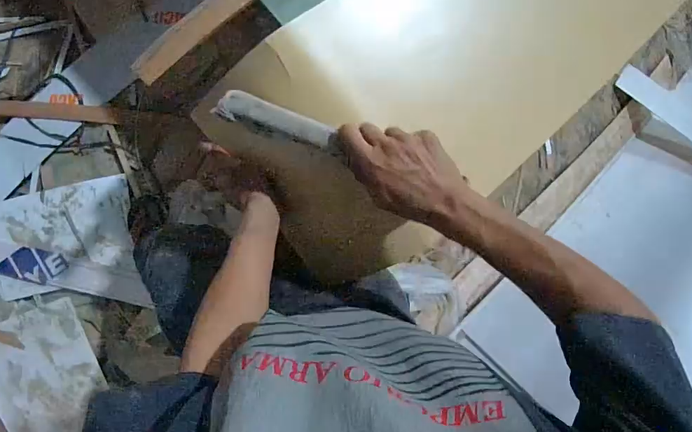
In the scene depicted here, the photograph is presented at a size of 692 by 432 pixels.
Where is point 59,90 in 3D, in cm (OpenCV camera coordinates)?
(-81.2, -41.6, 102.9)

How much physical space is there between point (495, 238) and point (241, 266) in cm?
25.2

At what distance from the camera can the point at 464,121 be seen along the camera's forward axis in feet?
6.948

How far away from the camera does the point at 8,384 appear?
0.975 meters

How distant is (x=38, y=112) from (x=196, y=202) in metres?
0.567

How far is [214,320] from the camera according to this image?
0.388 metres

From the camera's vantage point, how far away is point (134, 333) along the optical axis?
1.168m

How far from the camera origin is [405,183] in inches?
16.03

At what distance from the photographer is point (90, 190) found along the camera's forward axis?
1097mm

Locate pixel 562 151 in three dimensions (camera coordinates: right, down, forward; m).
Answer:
(0.958, -0.323, 1.741)

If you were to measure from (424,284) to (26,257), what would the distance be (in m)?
1.364

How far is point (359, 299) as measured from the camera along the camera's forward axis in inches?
22.81

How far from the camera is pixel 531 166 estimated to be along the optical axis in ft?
5.459

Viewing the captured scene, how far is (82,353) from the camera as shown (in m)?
1.097

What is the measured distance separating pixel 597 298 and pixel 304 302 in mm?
364

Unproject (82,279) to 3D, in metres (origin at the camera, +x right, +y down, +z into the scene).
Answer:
(-0.774, 0.158, 1.093)

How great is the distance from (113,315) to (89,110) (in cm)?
62.7
